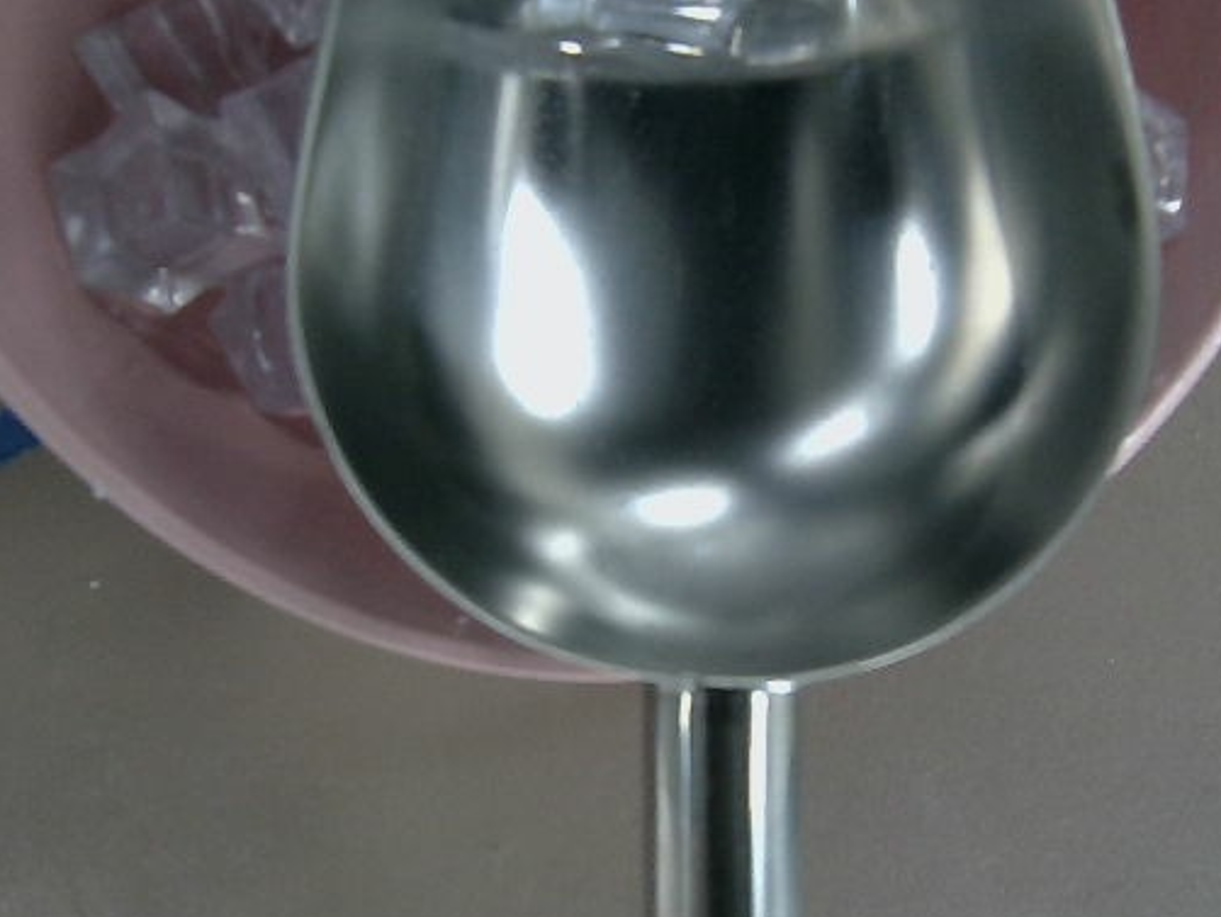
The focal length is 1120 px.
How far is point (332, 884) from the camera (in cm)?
25.3
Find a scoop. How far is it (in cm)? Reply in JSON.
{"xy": [726, 285], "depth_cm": 12.9}
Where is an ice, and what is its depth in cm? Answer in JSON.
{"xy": [159, 212], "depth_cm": 17.1}
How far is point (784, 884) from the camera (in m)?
0.104
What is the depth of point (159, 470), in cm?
15.1
